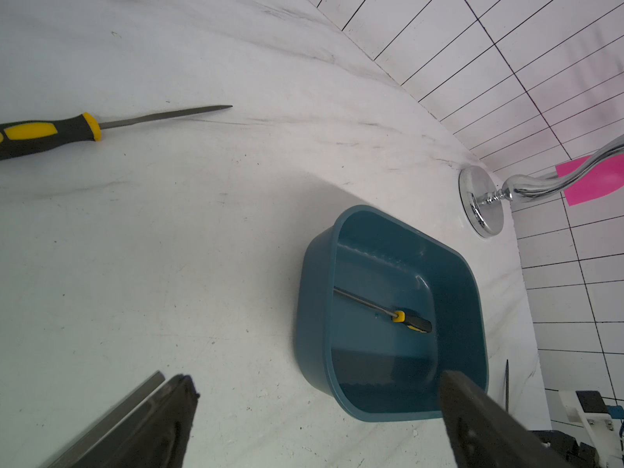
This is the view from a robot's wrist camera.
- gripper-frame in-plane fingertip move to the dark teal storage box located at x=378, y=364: 8 centimetres right, 17 centimetres down
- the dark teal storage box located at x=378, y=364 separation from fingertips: 23 centimetres
